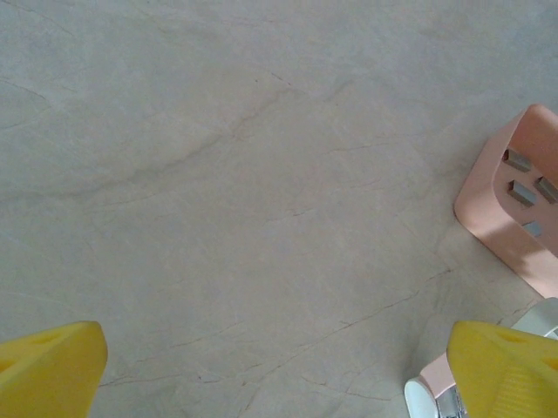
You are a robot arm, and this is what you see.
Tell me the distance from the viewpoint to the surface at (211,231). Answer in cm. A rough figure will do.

approximately 22cm

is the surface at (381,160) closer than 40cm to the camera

yes

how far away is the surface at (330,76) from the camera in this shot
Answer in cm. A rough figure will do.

approximately 29cm

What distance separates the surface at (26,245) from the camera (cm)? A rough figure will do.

approximately 18cm

